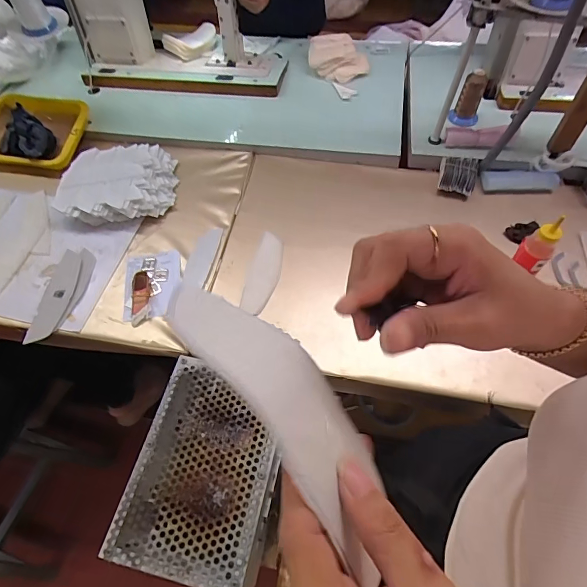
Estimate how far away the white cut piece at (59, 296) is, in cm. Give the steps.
Edge pixels: (85, 249), (38, 341)
Actual size ≈ 19.7 cm
Size in the image = √((85 − 38)² + (341 − 249)²) = 103 px
Focal length ≈ 390 px
Depth = focal length × actual size / size in the image = 390 × 19.7 / 103 = 74.6 cm
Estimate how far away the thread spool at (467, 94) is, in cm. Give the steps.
Edge pixels: (476, 69), (461, 126)
Actual size ≈ 13.8 cm
Size in the image = √((476 − 461)² + (126 − 69)²) = 59 px
Depth = focal length × actual size / size in the image = 390 × 13.8 / 59 = 91.2 cm
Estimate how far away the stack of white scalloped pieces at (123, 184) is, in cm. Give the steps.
Edge pixels: (55, 192), (178, 180)
Actual size ≈ 27.1 cm
Size in the image = √((178 − 55)² + (192 − 180)²) = 124 px
Depth = focal length × actual size / size in the image = 390 × 27.1 / 124 = 85.2 cm
